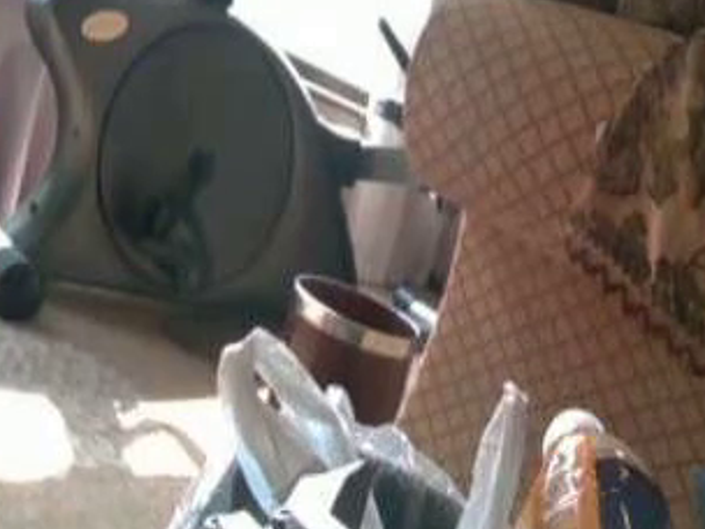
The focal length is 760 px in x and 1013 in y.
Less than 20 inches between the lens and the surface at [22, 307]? no
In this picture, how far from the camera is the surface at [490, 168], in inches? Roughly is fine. 33 inches
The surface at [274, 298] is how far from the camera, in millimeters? 1967 millimeters
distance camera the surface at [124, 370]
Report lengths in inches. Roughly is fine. 59 inches
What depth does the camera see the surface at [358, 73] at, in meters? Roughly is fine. 3.22 meters
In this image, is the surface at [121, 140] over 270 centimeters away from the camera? no
